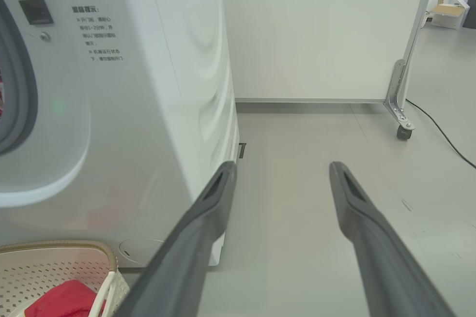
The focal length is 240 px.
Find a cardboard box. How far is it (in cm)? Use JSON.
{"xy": [449, 14], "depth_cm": 217.3}
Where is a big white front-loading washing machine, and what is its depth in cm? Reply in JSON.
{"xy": [98, 156], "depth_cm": 26.1}
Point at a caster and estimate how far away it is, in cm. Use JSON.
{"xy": [403, 134], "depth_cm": 79.1}
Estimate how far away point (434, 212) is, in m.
0.570
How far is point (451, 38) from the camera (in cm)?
188.5
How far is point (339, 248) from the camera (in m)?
0.493
